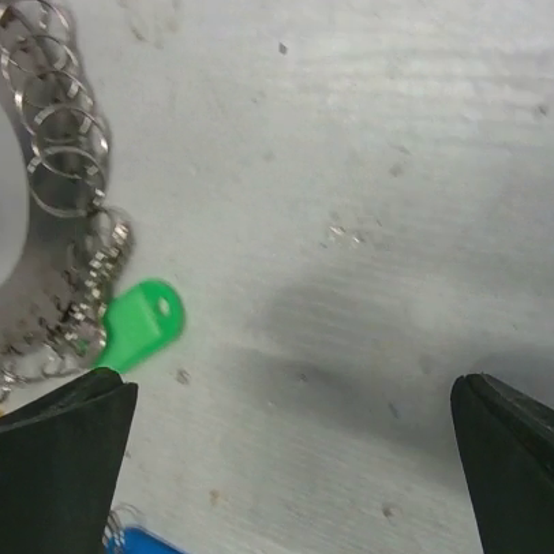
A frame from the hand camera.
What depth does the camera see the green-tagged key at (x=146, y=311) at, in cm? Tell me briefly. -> The camera sees the green-tagged key at (x=146, y=311) at a depth of 19.4 cm.
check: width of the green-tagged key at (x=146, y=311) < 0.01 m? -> No.
